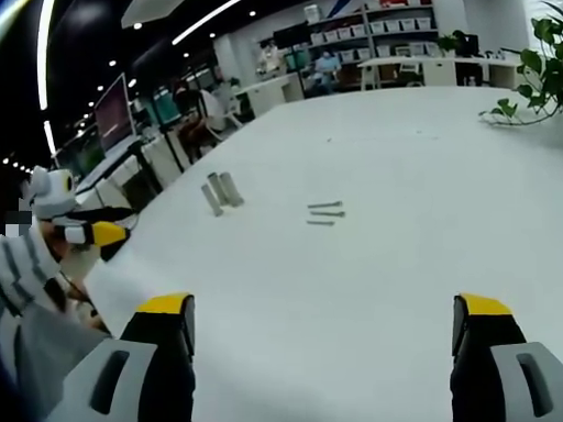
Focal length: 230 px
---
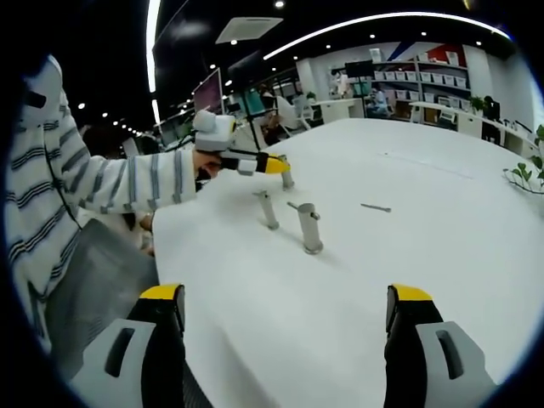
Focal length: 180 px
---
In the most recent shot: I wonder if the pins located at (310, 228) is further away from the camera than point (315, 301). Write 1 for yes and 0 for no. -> 1
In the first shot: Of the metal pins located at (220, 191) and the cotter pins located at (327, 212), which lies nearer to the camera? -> the cotter pins
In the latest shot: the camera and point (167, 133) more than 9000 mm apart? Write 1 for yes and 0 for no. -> 0
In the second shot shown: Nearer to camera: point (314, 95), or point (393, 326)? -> point (393, 326)
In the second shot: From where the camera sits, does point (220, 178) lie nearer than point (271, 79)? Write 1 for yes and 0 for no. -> 1
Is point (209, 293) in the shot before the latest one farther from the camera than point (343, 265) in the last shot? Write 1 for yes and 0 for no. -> 1
